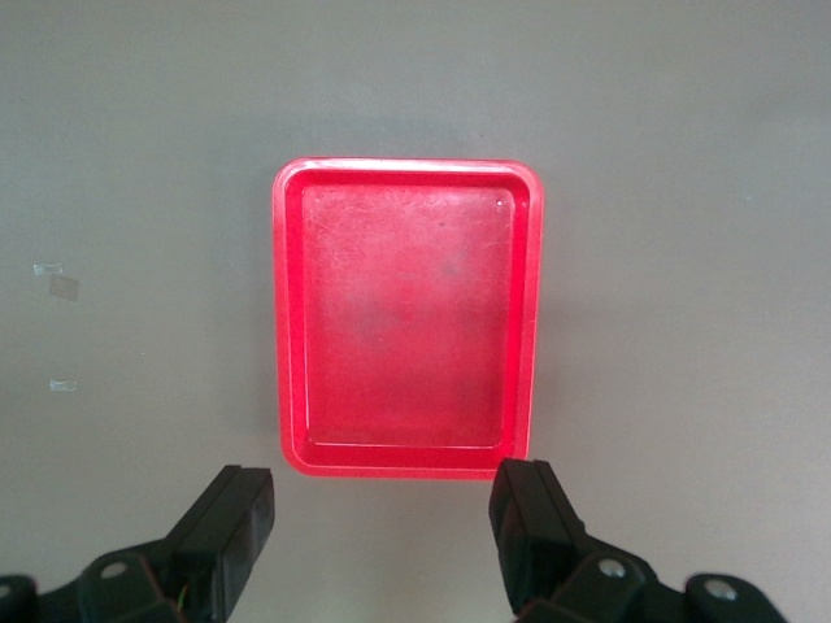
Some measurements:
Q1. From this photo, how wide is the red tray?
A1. Maybe 26.3cm.

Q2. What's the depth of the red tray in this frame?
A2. 52.6cm or so.

